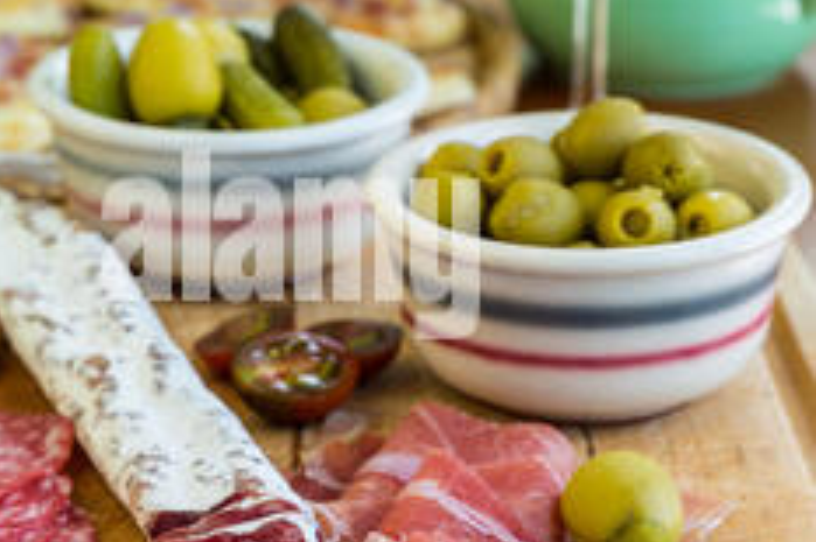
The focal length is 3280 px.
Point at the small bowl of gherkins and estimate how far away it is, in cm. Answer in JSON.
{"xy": [225, 131], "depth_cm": 96.1}
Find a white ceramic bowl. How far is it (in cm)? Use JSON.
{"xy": [232, 159], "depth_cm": 95.1}
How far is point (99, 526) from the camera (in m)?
0.845
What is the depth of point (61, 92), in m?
0.985
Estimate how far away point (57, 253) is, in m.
0.938
